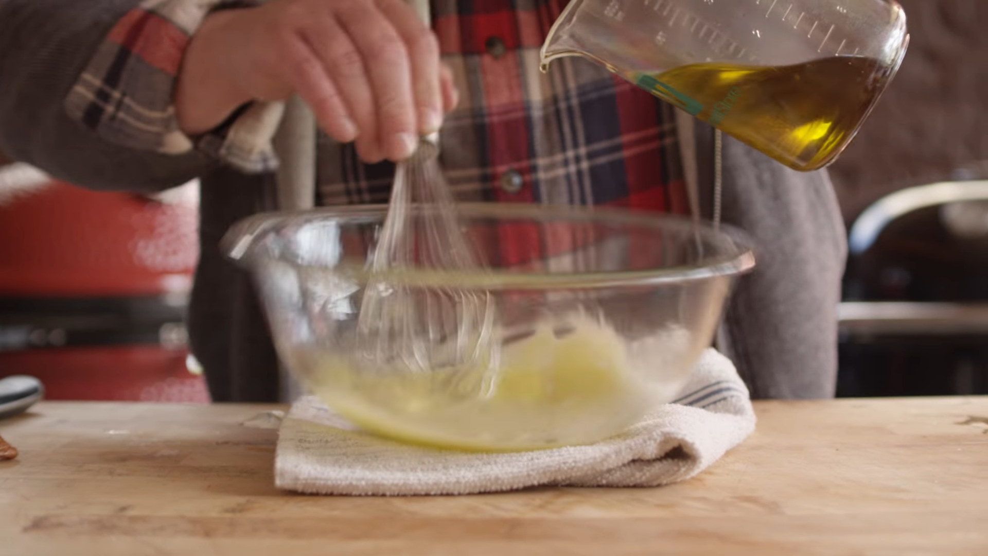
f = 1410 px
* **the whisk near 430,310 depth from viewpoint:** 692 millimetres
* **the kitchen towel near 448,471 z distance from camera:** 704 millimetres
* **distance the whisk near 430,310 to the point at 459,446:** 87 millimetres
